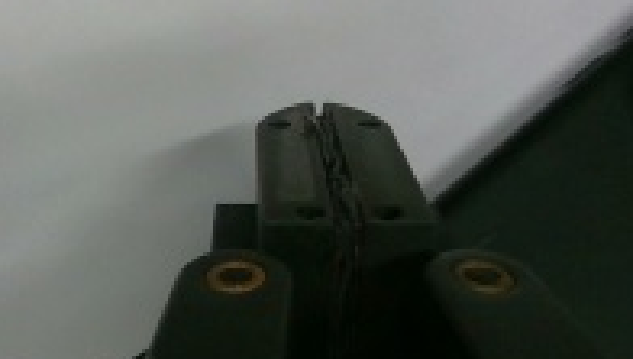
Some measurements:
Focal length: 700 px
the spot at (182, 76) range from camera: 12 cm.
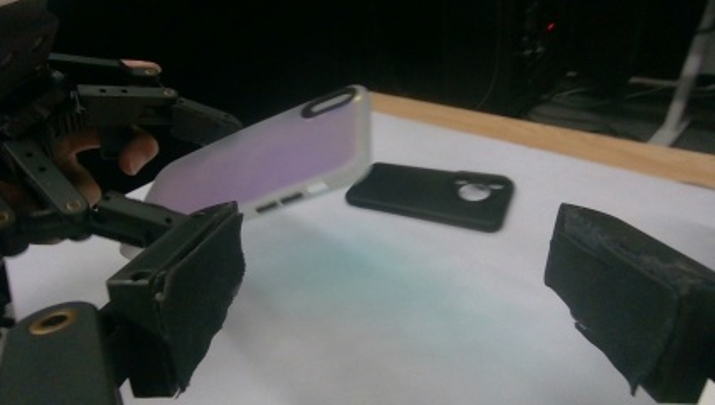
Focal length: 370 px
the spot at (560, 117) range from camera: 171 cm.
